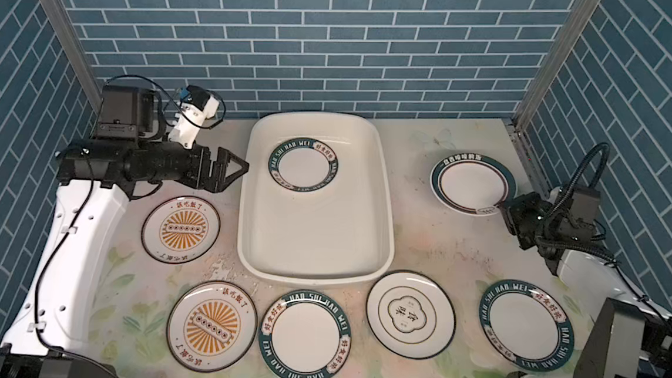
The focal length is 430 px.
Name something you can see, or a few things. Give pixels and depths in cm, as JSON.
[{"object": "green rimmed plate beside bin", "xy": [302, 164], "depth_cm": 112.2}, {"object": "green rimmed plate", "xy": [305, 337], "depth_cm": 84.8}, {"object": "white plastic bin", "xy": [315, 209], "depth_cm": 104.4}, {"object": "white plate clover motif", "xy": [410, 314], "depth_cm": 88.1}]
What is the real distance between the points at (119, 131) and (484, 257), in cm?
81.0
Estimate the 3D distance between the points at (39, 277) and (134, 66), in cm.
81.1
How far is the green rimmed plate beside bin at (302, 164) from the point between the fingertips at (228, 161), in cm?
41.0
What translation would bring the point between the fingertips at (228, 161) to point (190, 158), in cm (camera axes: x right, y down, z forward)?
-4.2, -0.6, -9.3
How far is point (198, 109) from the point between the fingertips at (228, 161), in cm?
12.3
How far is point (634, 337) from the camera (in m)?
0.44
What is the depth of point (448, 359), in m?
0.83
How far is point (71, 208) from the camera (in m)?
0.46
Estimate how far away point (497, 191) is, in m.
0.96
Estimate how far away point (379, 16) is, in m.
1.02
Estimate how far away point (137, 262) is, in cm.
95.6
